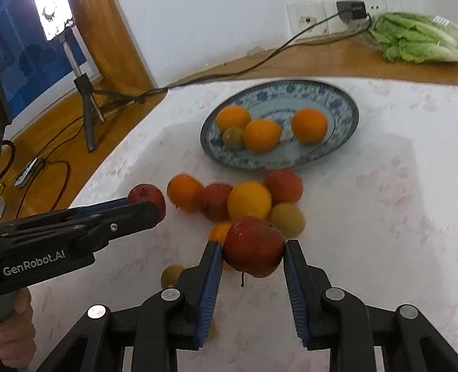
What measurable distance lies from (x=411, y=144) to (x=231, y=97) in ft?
0.75

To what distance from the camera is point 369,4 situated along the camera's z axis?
40.3 cm

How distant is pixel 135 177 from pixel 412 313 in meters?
0.30

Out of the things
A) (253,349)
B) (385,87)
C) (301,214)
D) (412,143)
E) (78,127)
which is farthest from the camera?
(78,127)

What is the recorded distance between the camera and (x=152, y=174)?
287 mm

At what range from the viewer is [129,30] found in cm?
41.8

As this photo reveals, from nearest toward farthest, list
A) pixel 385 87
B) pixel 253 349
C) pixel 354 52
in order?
pixel 253 349, pixel 385 87, pixel 354 52

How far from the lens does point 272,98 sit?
0.31m

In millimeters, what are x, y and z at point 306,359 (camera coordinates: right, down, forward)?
(44, 106, 118)

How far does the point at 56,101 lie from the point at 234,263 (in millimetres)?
698

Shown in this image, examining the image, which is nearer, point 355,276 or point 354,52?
point 355,276

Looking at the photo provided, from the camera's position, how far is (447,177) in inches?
6.15

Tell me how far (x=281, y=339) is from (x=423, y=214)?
14.0cm

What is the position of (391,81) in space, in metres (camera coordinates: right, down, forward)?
(0.225, -0.149, 0.273)

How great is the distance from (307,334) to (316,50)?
1.635ft

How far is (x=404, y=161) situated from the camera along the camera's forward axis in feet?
0.61

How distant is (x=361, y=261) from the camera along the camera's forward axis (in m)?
0.15

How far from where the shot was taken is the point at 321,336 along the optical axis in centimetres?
6.1

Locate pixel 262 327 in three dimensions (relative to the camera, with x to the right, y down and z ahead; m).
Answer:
(0.019, 0.092, 0.142)

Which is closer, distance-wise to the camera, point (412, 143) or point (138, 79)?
point (412, 143)

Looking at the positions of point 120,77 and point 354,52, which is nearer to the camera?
point 354,52

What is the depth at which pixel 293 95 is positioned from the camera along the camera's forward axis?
30.0 cm

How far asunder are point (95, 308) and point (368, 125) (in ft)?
0.91
